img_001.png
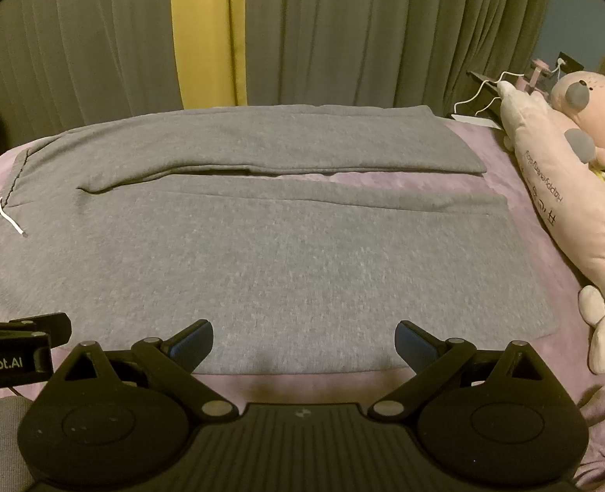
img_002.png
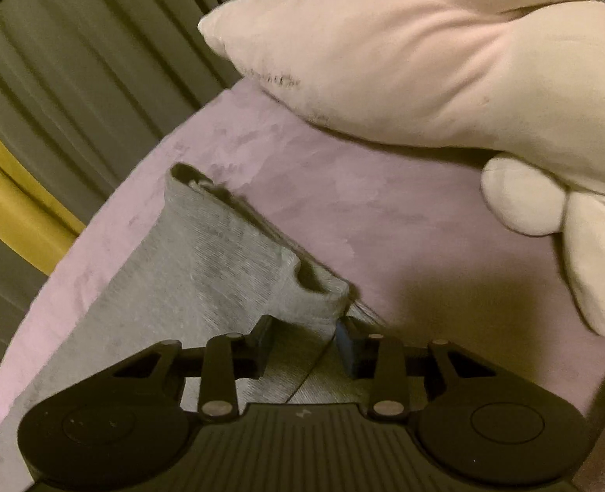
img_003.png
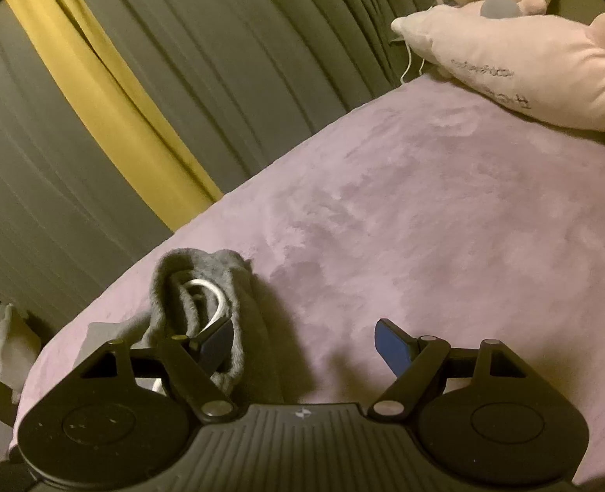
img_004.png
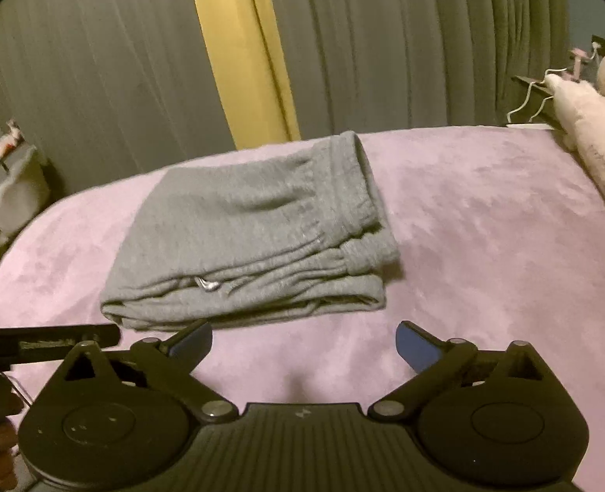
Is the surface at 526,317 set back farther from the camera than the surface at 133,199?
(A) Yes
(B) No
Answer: (B)
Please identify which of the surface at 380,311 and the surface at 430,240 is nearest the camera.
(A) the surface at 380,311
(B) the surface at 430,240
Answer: (A)
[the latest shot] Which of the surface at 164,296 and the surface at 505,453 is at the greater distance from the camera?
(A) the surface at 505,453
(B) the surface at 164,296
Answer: (B)
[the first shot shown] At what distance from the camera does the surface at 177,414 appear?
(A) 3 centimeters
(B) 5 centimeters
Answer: (B)
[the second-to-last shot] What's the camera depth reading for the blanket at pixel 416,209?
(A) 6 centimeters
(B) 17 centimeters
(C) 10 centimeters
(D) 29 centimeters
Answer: (D)
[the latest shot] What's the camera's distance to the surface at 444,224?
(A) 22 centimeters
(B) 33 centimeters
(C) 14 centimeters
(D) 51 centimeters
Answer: (B)
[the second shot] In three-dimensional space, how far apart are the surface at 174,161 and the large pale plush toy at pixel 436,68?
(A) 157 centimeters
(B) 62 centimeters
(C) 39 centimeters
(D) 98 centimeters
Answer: (C)
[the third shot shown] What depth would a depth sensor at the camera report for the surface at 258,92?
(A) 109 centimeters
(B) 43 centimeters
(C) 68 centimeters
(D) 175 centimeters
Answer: (A)
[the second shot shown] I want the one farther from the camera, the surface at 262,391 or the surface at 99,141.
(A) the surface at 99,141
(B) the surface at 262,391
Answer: (A)
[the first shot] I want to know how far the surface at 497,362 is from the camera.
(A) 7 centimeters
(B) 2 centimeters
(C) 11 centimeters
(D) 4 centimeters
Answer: (A)
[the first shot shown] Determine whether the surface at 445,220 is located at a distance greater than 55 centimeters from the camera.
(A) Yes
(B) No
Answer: (B)
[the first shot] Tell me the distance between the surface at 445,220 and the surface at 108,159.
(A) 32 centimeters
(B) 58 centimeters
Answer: (B)
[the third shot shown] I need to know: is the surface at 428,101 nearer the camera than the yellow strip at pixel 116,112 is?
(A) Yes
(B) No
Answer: (A)
